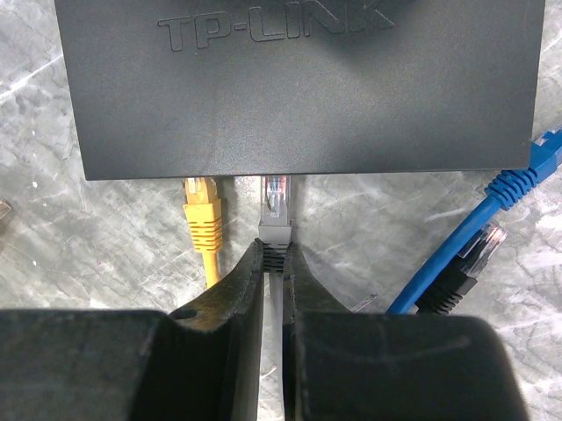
Who is nearer to the camera, pixel 519,103 or pixel 393,183?
=> Pixel 519,103.
Guess how far pixel 298,266 is from the lens.
=> Approximately 11.3 centimetres.
Please estimate how far pixel 298,266 lies from pixel 519,103.
=> Approximately 8.6 centimetres.
Given pixel 537,35 and pixel 106,256, return the one farther from the camera.
=> Pixel 106,256.
Please tell me the depth of pixel 250,168 as seen from the camera.
=> Approximately 12.2 centimetres.
So how far away from us is pixel 379,191 in this picture?
=> Approximately 13.9 centimetres.
